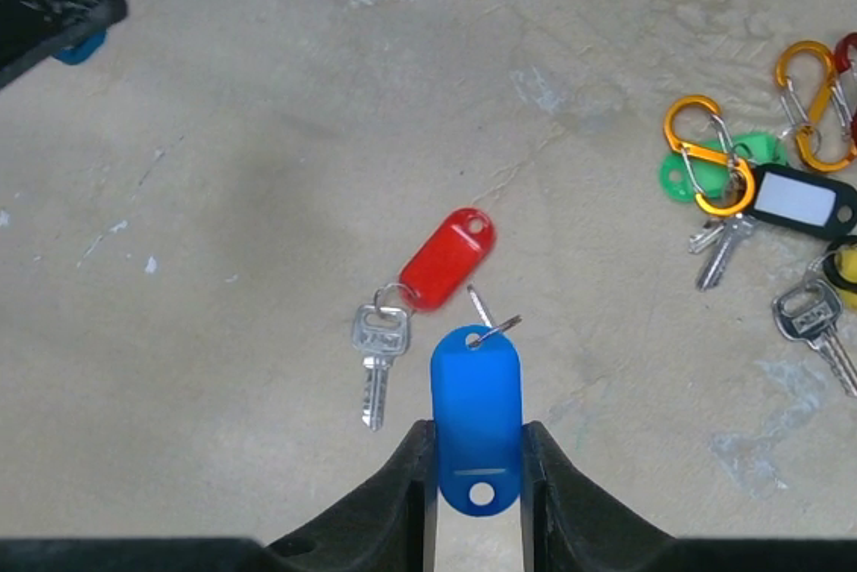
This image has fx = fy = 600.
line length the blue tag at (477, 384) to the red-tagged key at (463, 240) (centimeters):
11.6
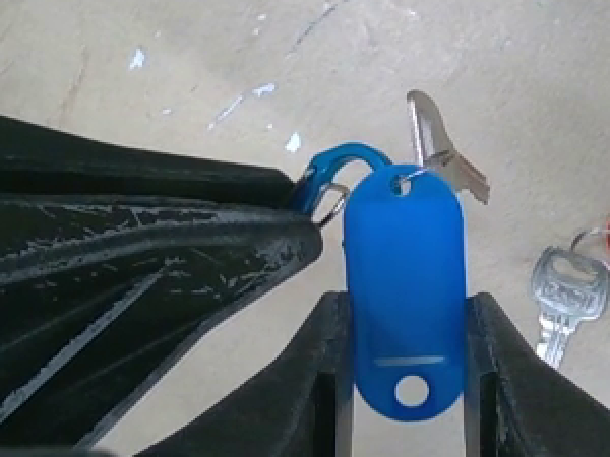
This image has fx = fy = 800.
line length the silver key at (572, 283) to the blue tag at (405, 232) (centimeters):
12.2
